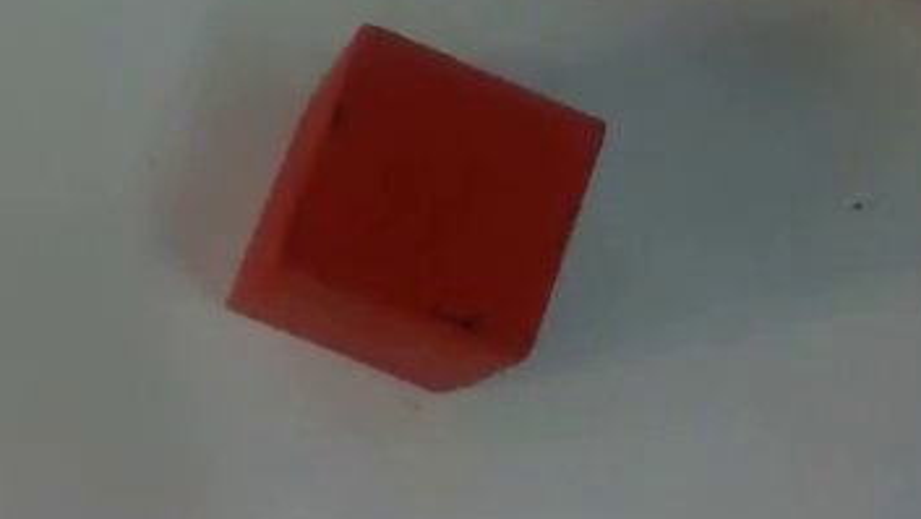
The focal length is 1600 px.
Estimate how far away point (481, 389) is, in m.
0.326
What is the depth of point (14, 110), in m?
0.321
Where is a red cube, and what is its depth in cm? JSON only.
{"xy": [421, 207], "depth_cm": 28.1}
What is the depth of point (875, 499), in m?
0.339
